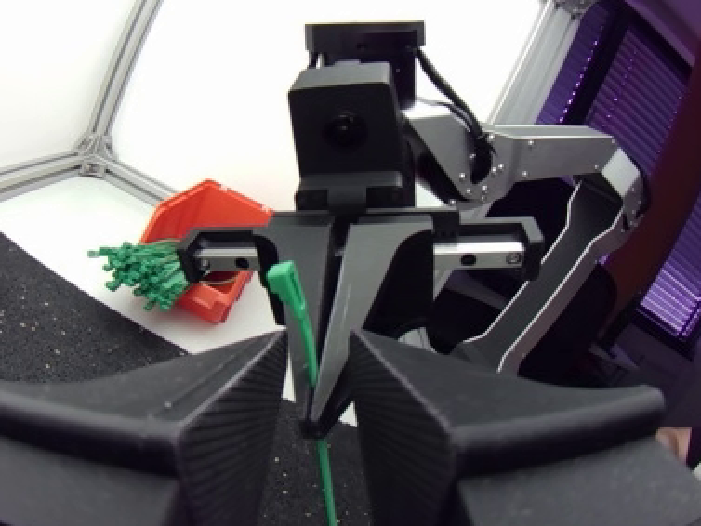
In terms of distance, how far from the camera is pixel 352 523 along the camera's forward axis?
36.1 cm

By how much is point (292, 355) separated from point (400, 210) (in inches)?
3.05

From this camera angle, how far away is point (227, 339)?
0.55m

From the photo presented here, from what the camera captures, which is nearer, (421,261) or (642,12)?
(421,261)

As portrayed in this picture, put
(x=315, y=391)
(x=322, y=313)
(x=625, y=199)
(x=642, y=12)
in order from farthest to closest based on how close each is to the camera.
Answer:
(x=642, y=12) > (x=625, y=199) > (x=322, y=313) > (x=315, y=391)

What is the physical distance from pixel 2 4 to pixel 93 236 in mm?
383

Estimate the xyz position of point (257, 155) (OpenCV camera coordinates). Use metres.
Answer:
(-0.175, -0.203, 0.763)

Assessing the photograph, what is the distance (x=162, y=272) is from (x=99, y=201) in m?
0.35

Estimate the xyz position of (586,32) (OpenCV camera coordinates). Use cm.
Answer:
(157.4, -143.6, 212.3)

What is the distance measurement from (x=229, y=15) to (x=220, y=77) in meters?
0.12

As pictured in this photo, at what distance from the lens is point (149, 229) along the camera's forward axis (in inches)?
19.25

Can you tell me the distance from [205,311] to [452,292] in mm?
970

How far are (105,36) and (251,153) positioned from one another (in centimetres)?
37.4

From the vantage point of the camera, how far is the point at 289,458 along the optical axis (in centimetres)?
40.3

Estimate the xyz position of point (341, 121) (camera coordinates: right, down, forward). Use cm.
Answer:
(-0.3, -5.8, 16.6)

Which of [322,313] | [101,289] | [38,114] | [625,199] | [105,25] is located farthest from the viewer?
[105,25]

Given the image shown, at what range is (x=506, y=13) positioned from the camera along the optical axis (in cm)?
65.9

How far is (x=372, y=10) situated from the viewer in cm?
66.4

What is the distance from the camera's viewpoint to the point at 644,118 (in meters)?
2.21

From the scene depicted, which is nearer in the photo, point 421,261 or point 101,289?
point 421,261

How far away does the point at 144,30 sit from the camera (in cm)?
65.5

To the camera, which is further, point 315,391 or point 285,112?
point 285,112

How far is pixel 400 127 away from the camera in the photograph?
0.17 meters
